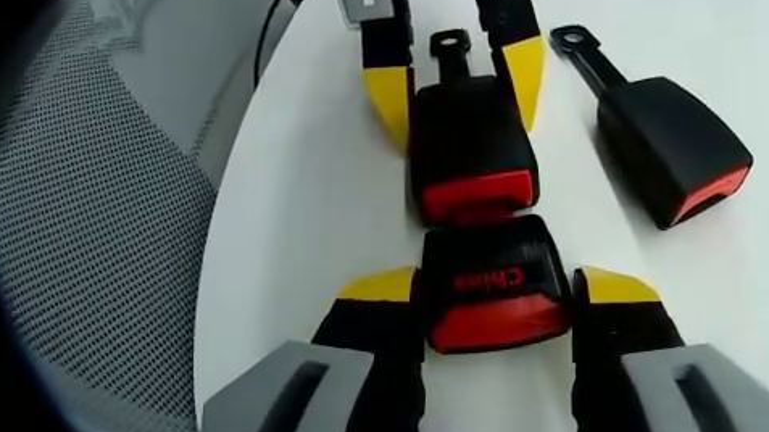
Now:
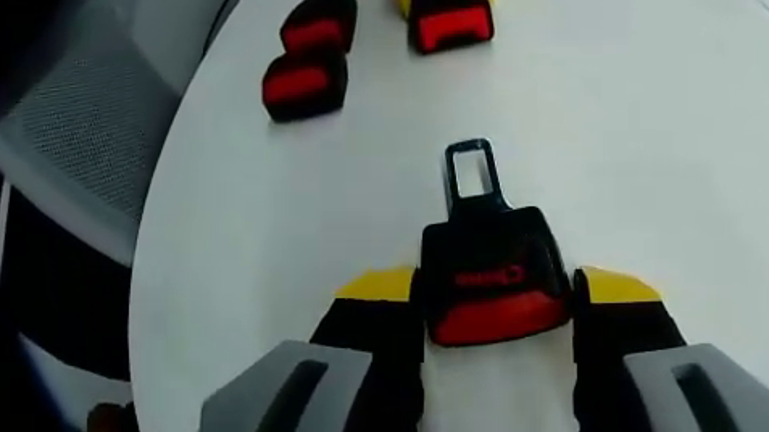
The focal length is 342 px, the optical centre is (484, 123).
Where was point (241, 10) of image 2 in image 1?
[277, 69]
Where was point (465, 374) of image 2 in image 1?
moved
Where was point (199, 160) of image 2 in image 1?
hidden
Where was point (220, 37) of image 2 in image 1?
[251, 115]
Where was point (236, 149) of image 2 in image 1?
hidden
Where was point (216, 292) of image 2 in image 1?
out of view
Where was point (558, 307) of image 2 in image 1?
on the gripper
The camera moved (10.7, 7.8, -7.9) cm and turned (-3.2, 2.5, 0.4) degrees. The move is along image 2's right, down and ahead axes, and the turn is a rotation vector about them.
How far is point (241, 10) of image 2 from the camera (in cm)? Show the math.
Same point in image 1: (277, 69)
Lens distortion: too large to triangulate
Depth ≈ 32.1 cm
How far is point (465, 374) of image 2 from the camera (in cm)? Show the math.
Same point in image 1: it moved, so can't triangulate
Depth ≈ 10.3 cm
